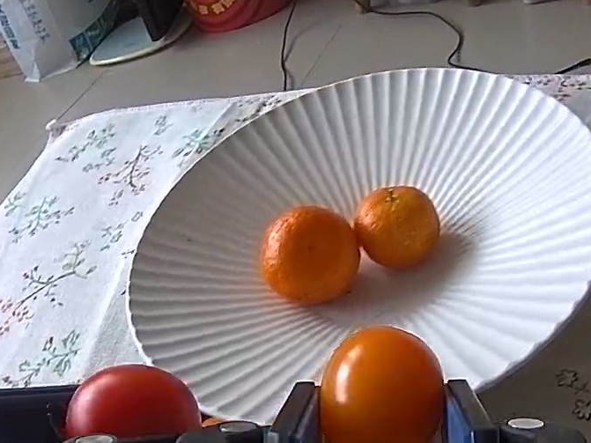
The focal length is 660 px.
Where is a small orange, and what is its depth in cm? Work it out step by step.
Pixel: (308, 256)
Edges: (259, 254), (359, 254)
Size in pixels = 359 - 259 = 100 px
Real size ≈ 4.1 cm
Distance from the camera = focal length × real size / size in pixels = 660 × 4.1 / 100 = 27.1 cm
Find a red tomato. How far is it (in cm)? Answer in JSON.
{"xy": [122, 400], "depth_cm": 16.0}
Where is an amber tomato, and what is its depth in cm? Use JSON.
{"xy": [382, 384], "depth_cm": 13.5}
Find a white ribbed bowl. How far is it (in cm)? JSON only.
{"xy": [514, 173], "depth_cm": 28.4}
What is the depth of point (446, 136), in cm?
31.7
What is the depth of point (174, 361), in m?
0.24
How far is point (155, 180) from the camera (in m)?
0.40
